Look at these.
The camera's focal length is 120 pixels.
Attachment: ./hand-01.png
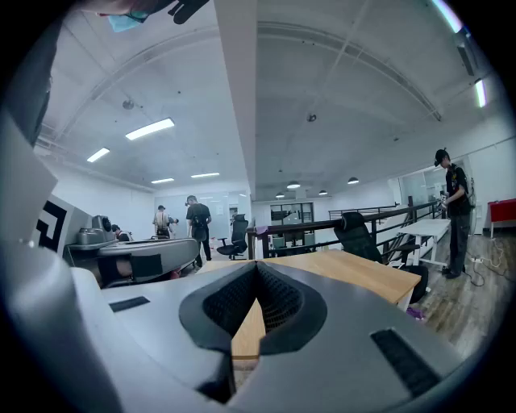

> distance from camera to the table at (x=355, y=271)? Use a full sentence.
The range from the camera to the table at (x=355, y=271) is 0.564 m.
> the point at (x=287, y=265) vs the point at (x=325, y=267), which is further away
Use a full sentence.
Comparing the point at (x=325, y=267) and the point at (x=287, y=265), the more distant object is the point at (x=287, y=265).
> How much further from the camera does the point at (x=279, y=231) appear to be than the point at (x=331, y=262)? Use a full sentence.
The depth of the point at (x=279, y=231) exceeds that of the point at (x=331, y=262) by 0.379 m.
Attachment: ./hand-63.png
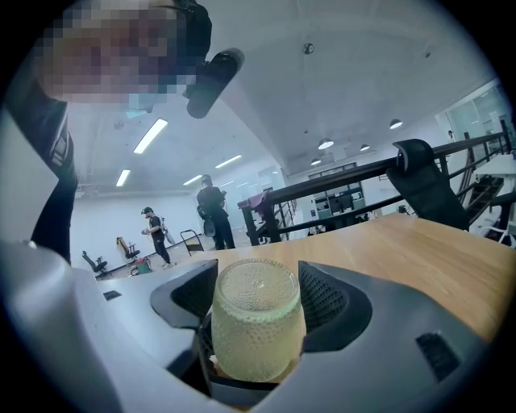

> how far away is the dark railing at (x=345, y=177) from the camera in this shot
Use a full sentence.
In this image, the depth of the dark railing at (x=345, y=177) is roughly 0.570 m.
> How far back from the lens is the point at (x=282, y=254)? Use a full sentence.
The distance between the lens and the point at (x=282, y=254) is 0.463 m.
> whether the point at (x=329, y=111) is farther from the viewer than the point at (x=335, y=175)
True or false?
True.
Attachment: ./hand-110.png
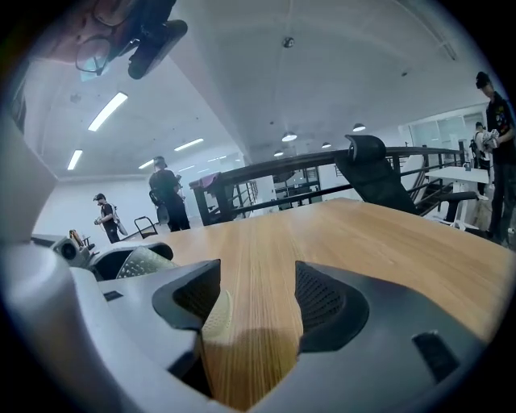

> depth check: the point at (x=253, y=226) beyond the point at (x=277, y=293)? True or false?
True.
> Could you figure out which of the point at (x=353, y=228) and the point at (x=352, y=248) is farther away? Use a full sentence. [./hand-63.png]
Seen from the camera, of the point at (x=353, y=228) and the point at (x=352, y=248) the further one is the point at (x=353, y=228).
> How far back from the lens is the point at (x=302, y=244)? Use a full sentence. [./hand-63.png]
The point at (x=302, y=244) has a depth from the camera of 0.499 m.
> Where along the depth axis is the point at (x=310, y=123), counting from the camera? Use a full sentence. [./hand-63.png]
The z-distance from the camera to the point at (x=310, y=123) is 3.381 m.
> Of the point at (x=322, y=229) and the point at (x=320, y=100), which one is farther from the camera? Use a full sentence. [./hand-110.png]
Out of the point at (x=320, y=100) and the point at (x=322, y=229), the one further from the camera is the point at (x=320, y=100).
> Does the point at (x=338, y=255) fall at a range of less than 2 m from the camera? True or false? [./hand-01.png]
True.
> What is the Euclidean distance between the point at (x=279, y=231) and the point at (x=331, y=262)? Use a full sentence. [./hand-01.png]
Between the point at (x=279, y=231) and the point at (x=331, y=262), the distance is 0.527 m.
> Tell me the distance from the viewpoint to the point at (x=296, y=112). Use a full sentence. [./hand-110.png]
Looking through the camera, the point at (x=296, y=112) is about 3.436 m away.
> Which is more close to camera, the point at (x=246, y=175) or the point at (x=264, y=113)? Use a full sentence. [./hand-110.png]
Depth-wise, of the point at (x=246, y=175) and the point at (x=264, y=113), the nearer is the point at (x=246, y=175).
